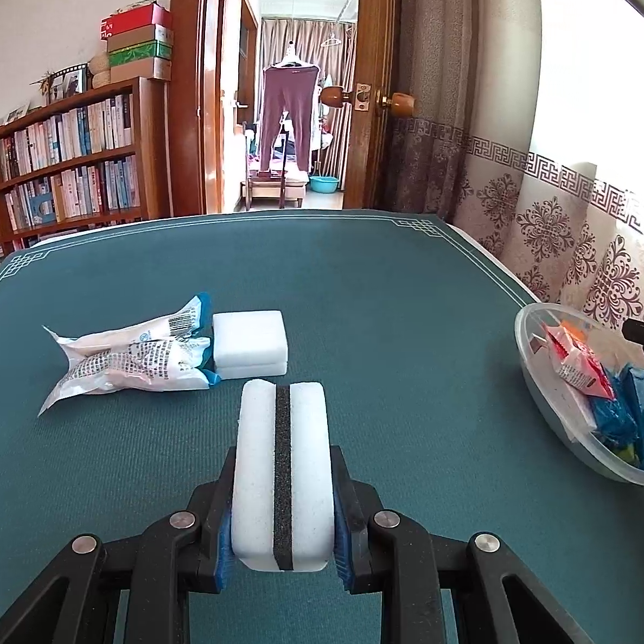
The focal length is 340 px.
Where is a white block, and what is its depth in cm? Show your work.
Location: (250, 346)
Opposite edges: (213, 346), (286, 342)
Apparent size = sqrt((286 - 213)**2 + (346 - 342)**2) = 73 px
Physical size ~ 4.9 cm
Depth = focal length * physical size / apparent size = 340 * 4.9 / 73 = 22.8 cm
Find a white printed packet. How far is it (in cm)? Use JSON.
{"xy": [160, 353], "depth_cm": 19.3}
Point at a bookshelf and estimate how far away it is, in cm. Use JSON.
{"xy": [129, 160], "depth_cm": 94.3}
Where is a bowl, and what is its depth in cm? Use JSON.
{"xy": [555, 397], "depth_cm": 18.4}
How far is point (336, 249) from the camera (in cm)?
39.4
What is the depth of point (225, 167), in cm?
227.4
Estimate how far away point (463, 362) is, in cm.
25.7
